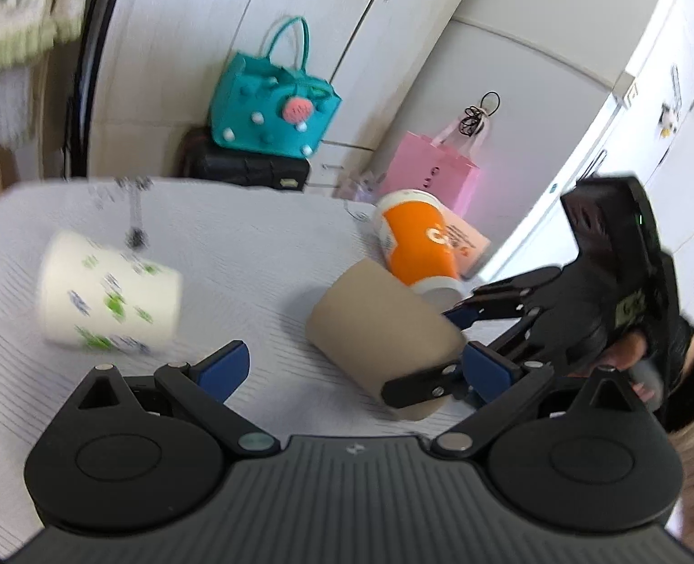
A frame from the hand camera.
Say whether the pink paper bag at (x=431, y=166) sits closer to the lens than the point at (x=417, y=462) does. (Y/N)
N
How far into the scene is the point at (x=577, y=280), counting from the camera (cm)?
Roughly 17.5 cm
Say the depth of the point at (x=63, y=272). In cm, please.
Roughly 12.3 cm
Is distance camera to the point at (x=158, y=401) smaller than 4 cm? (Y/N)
N
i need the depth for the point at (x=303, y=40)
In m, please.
Roughly 0.738 m
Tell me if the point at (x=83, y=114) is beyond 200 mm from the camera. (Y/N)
Y
